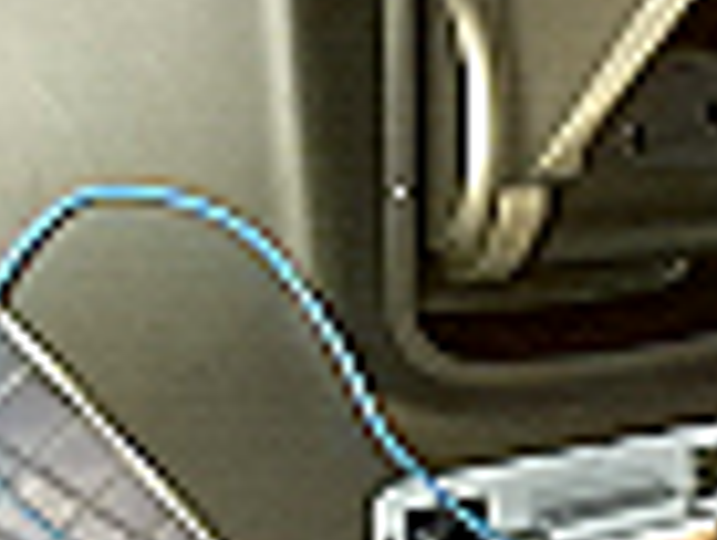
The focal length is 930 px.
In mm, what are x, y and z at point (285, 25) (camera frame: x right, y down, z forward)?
(-25, -93, 380)

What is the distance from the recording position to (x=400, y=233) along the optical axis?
0.37m

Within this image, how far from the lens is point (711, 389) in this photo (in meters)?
0.45

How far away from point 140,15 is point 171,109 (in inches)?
1.32

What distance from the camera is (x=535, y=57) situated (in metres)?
0.30

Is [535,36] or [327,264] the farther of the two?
[327,264]

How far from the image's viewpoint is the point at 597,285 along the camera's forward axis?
0.45m

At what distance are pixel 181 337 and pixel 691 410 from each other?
0.25 meters

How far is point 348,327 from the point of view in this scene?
15.32 inches

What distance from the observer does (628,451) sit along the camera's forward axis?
0.44 m

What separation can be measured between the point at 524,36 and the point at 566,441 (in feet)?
0.67

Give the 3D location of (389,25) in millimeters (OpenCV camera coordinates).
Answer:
(13, -87, 350)

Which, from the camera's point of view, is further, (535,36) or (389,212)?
(389,212)

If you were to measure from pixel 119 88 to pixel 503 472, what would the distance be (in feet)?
0.74

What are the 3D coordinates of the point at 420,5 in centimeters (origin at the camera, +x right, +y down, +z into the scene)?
(2.4, -9.6, 35.3)

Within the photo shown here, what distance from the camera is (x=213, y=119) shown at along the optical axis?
14.85 inches

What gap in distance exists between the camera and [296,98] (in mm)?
382

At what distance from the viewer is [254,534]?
392 mm

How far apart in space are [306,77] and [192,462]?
0.16 m

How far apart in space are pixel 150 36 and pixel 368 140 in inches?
3.36
